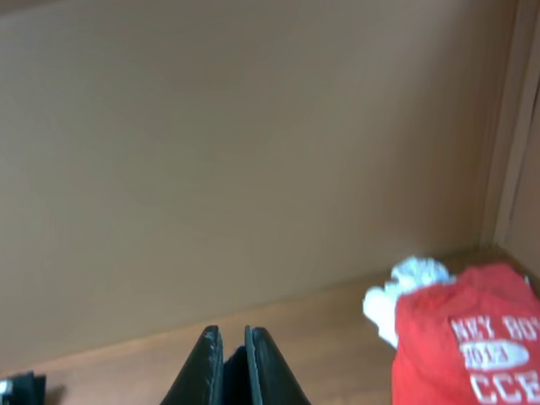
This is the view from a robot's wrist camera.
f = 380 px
**Question:** So how far away from us is the surface at [357, 297] in this picture, in m? Answer in JSON.
**Answer:** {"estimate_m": 0.916}

**Question:** The surface at [54, 335]: more than 2.2 metres from the lens or not? Answer in JSON.
**Answer:** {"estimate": false}

**Question:** how much behind the surface at [36, 93] is the surface at [294, 259]
I need it in m. Answer in JSON.
**Answer:** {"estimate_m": 0.267}

**Question:** Please give distance of the surface at [54, 335] from the surface at [36, 93]. I need it in m. Answer in JSON.
**Answer:** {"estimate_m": 0.607}

**Question:** The surface at [12, 224] — depth, in m? Answer in JSON.
**Answer:** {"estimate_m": 0.744}

**Question:** Taking depth into account, what's the distance between the surface at [357, 297] and the surface at [294, 259], in m? Answer in JSON.
**Answer:** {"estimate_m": 0.177}

